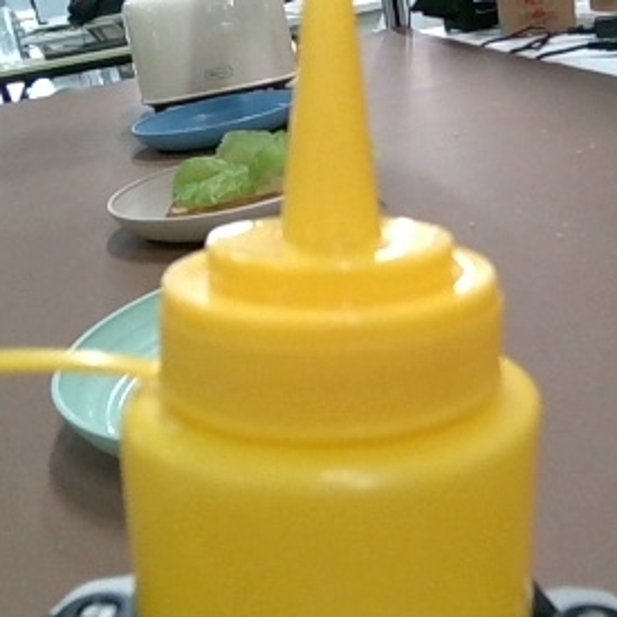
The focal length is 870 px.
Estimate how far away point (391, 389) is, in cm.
9.0
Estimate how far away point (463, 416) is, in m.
0.094
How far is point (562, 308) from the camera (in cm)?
43.1
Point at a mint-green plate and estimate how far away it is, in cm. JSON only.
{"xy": [84, 413], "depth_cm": 35.7}
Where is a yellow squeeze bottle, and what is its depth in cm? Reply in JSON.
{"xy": [328, 445], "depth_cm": 8.9}
